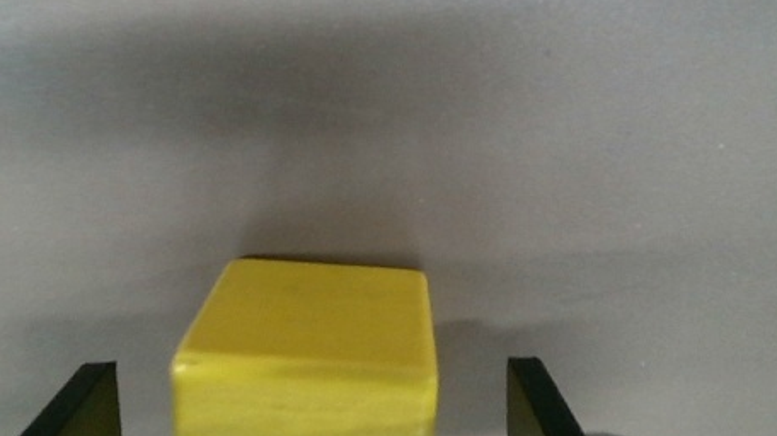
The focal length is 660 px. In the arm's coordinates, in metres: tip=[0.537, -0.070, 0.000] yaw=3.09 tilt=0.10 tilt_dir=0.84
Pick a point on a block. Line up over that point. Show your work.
Block: at (304, 411)
Where the gripper would land: (313, 371)
Offset right in the picture ≈ 0.002 m
Offset up in the picture ≈ 0.012 m (measured in the arm's xy plane; from this camera angle, the point appears below the landing spot)
Picture right, in the arm's axes = (cos(yaw), sin(yaw)) = (cos(3.09), sin(3.09)) = (-0.999, 0.052)
Picture up, in the arm's axes = (-sin(yaw), cos(yaw)) = (-0.052, -0.999)
Move = offset right × picture right + offset up × picture up = 0.002 × (-0.999, 0.052) + 0.012 × (-0.052, -0.999) = (-0.003, -0.012) m
Target = tip + move = (0.537, -0.070) + (-0.003, -0.012) = (0.534, -0.082) m
Distance to move = √((-0.003)² + (-0.012)²) = 0.012 m
Lined up already (within 0.02 m)? 0.012 < 0.02, so yes
